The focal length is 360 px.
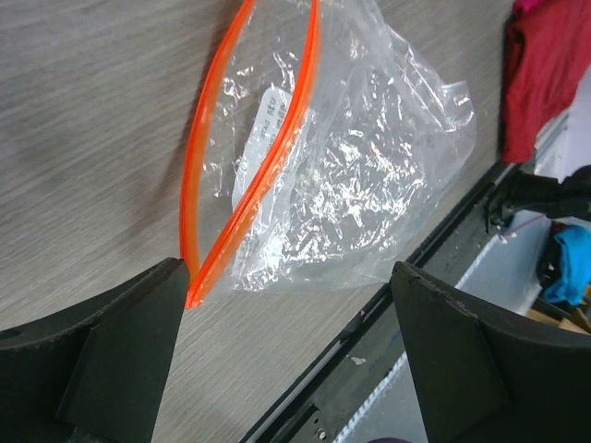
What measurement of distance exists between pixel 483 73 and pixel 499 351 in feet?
1.598

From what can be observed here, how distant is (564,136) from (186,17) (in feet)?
2.987

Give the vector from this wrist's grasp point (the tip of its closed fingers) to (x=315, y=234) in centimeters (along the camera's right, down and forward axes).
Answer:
(1.9, -0.9, 15.2)

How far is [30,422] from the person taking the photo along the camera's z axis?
0.063 metres

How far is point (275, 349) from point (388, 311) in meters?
0.185

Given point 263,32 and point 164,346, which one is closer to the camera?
point 164,346

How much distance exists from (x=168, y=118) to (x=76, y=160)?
5.4cm

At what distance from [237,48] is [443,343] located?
204 mm

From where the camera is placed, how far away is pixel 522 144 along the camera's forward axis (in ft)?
1.792

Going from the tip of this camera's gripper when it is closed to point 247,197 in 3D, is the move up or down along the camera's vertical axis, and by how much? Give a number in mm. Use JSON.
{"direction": "up", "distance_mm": 31}

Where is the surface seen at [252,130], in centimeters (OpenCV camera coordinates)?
(-3.0, -6.3, 24.7)

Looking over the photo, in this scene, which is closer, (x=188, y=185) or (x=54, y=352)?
(x=54, y=352)

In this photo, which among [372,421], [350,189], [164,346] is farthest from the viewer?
[372,421]

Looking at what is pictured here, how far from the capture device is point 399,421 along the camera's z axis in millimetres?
577

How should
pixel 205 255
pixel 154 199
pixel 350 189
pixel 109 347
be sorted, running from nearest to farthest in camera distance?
pixel 109 347 < pixel 154 199 < pixel 205 255 < pixel 350 189

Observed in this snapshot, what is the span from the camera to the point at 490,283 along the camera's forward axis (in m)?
0.721

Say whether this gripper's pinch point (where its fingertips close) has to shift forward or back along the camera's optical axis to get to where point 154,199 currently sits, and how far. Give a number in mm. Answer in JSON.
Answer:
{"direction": "forward", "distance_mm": 65}

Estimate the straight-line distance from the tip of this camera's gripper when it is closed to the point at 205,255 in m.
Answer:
0.115

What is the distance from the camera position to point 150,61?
192mm

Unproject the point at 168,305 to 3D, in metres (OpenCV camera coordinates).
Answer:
(-0.045, 0.029, 0.127)

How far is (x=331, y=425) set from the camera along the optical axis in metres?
0.419

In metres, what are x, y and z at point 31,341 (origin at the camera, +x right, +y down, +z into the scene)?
(-0.050, 0.022, 0.067)

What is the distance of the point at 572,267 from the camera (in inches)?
35.32

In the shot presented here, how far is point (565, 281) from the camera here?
2.999 ft

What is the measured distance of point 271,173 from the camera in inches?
7.06

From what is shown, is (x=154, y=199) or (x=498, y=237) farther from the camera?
(x=498, y=237)

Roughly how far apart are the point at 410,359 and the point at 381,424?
48.5 centimetres
